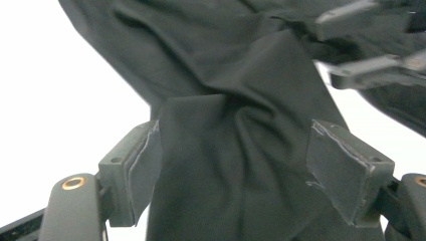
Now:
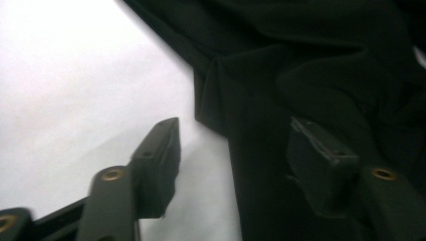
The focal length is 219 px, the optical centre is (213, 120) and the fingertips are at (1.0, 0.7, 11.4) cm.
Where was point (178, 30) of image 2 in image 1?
[135, 70]
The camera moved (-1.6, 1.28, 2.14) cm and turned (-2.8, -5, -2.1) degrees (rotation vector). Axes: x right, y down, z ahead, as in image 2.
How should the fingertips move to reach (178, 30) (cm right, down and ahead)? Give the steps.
Match in image 1: (135, 70)
Lens distortion: small
Without the rotation = (135, 70) rotated by (2.8, 5, 2.1) degrees = (157, 58)
Shift in y = 58 − 30 = 28 px
Pixels from centre = 58 − 120 = -62 px
Depth = (focal length × move down − pixels from centre × move ahead) ÷ shift = (219 × 1.28 − (-62) × 2.14) ÷ 28 = (280.32 − (-132.68)) ÷ 28 = 413 ÷ 28 = 14.8 cm
Right of the camera = (x − centre x) × depth ÷ focal length = (178 − 213) × 14.8 ÷ 219 = -2.4 cm
Down from the camera = (y − centre y) × depth ÷ focal length = (30 − 120) × 14.8 ÷ 219 = -6.1 cm
Offset = (right, down, depth) − fingertips = (-2.4, -6.1, 14.8) − (1.0, 0.7, 11.4) = (-3.4, -6.8, 3.4) cm
Would the fingertips close on that exact spot? no
